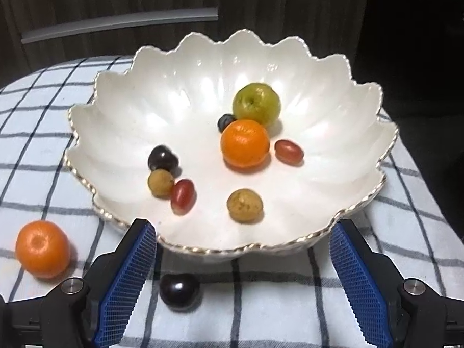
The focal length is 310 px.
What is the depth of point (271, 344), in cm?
17.5
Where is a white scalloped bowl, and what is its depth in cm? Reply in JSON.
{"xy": [171, 100], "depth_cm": 35.2}
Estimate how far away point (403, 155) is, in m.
0.302
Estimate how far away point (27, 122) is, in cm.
33.6
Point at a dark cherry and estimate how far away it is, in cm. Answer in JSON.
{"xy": [180, 289], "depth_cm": 18.8}
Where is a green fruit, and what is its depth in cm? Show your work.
Position in the image: (256, 102)
Edges: (234, 97), (280, 108)
Size in the image = sqrt((280 - 234)^2 + (108 - 97)^2) = 47 px
Physical size: about 4.6 cm
Distance from the camera = focal length * physical size / size in the image = 310 * 4.6 / 47 = 30.3 cm
